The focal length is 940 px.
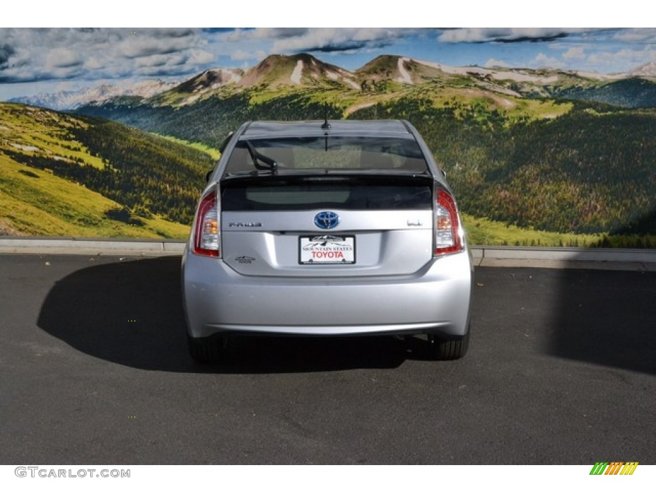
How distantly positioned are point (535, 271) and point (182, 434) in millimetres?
5923

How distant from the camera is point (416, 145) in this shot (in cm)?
657

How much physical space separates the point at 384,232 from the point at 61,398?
2.17 metres

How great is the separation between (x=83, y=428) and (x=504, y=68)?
24.9 feet

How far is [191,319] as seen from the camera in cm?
583

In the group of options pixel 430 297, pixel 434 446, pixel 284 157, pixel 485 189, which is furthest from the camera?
pixel 485 189

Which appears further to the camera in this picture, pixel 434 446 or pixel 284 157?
pixel 284 157

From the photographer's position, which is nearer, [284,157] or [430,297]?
[430,297]

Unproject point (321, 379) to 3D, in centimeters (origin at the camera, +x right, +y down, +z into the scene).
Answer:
(-4, 86, 602)

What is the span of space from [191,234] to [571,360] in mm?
2744

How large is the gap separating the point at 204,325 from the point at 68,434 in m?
1.14

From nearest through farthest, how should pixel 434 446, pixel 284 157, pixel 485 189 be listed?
pixel 434 446, pixel 284 157, pixel 485 189

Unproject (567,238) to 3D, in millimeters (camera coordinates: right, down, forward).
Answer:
(2773, -85, 10883)

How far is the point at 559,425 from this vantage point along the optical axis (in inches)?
202

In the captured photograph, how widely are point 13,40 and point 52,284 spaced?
396cm

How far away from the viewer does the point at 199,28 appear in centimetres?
1132

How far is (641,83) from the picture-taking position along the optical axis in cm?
1085

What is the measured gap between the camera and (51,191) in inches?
461

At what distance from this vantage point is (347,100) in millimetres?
11719

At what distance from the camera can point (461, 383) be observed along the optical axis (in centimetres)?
591

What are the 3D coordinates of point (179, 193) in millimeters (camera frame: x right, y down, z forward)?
(-1832, -645, 11602)

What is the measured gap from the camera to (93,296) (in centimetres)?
870

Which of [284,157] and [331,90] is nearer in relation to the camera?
[284,157]
